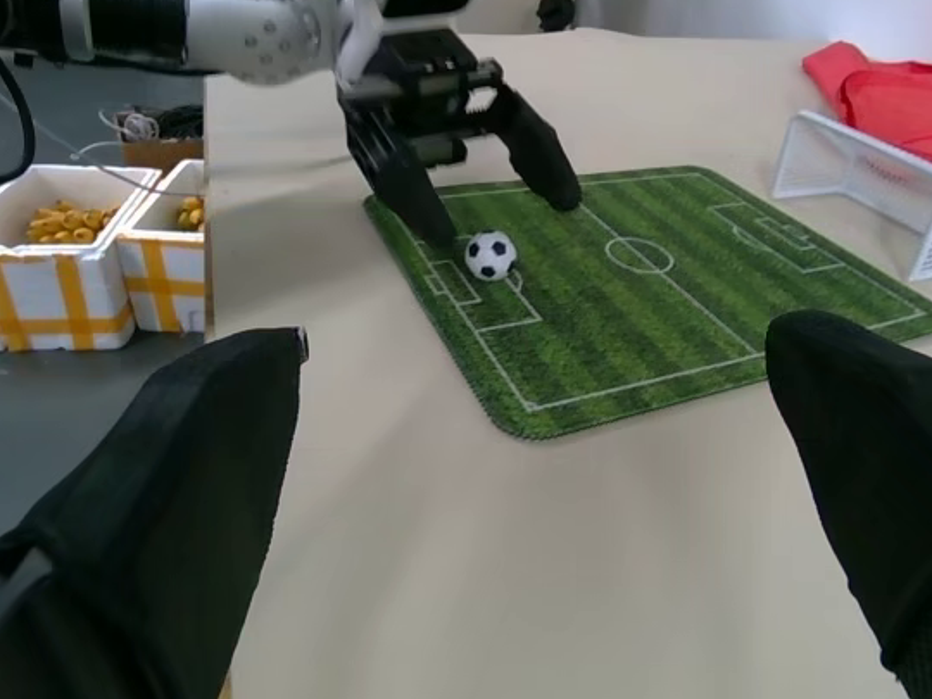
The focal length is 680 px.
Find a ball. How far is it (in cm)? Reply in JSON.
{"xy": [489, 254], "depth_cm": 31.1}
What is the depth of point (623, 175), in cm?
44.5
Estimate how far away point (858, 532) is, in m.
0.078
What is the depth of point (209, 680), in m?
0.071
